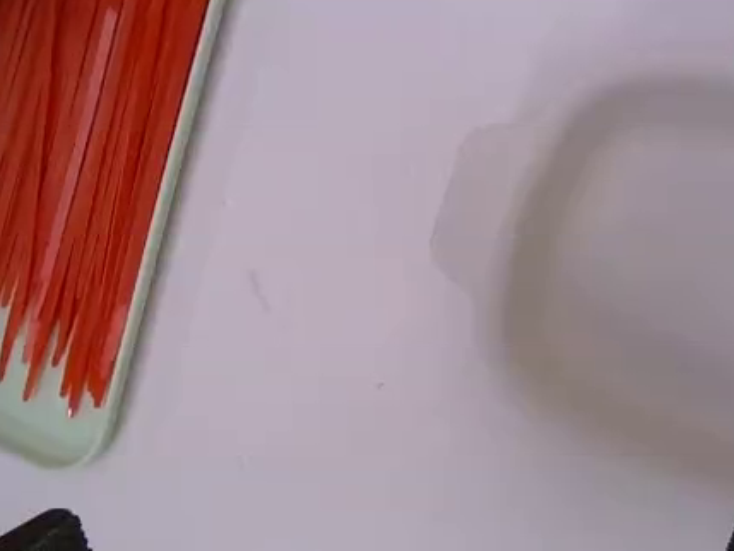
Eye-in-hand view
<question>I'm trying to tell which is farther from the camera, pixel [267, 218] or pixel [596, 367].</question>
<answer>pixel [267, 218]</answer>
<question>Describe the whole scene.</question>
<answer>A pale surface fills most of the view, with a shallow light green tray of thin red strips at the upper left. A blurry, whitish container with rounded corners and a tab is at the right. A small dark object pokes in at the lower left corner.</answer>
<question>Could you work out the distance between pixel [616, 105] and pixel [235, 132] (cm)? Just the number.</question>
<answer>17.0</answer>
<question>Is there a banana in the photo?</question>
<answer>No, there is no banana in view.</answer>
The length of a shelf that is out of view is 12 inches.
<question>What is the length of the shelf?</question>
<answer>12 inches</answer>
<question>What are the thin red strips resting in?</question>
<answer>The thin red strips are in a shallow, pale green tray.</answer>
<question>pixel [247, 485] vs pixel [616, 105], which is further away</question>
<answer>pixel [247, 485]</answer>
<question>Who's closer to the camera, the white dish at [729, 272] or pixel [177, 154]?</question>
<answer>white dish at [729, 272]</answer>
